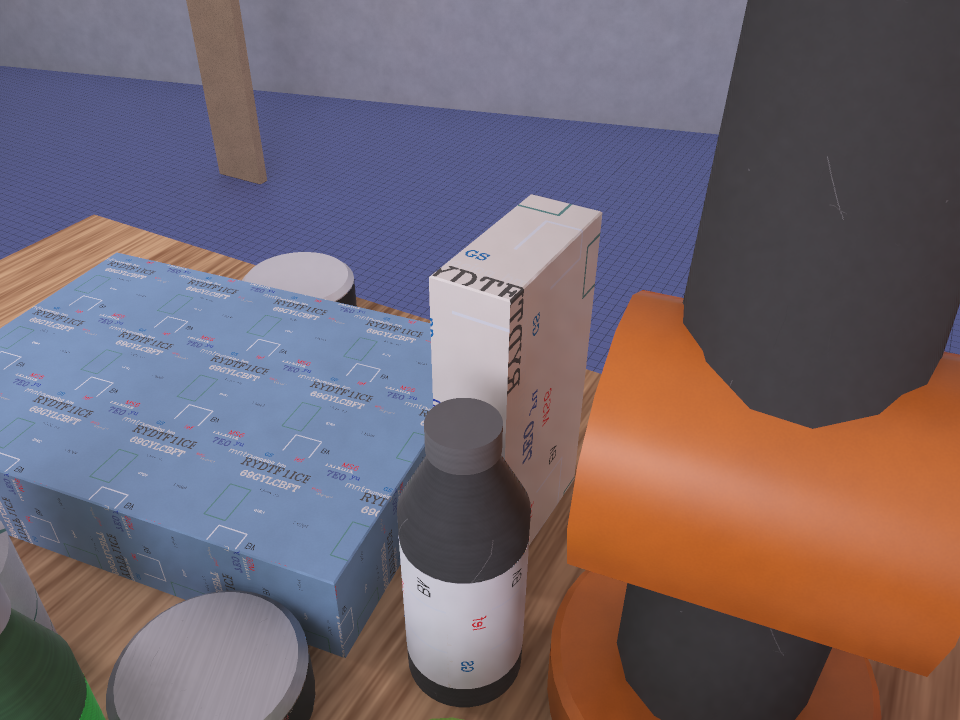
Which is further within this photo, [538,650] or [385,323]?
[385,323]

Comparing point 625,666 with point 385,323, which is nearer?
point 625,666

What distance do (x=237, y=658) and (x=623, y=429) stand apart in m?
0.211

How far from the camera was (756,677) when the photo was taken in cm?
29.8

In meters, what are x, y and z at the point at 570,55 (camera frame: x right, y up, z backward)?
(0.361, 1.216, -3.256)

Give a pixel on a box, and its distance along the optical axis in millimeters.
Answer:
(522, 336), 346 millimeters

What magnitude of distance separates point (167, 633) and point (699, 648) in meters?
0.231

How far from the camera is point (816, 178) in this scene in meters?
0.224

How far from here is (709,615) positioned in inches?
11.30

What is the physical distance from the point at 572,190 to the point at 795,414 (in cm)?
269.0

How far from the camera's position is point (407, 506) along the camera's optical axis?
0.325m

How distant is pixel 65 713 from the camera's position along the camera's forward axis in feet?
0.870

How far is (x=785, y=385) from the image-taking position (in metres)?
0.242

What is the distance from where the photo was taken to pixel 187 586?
1.353ft

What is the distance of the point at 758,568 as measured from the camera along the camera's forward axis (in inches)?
9.78

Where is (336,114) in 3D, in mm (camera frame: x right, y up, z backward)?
(-606, 1037, -3442)

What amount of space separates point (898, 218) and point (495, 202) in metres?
2.599

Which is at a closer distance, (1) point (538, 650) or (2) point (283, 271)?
(1) point (538, 650)
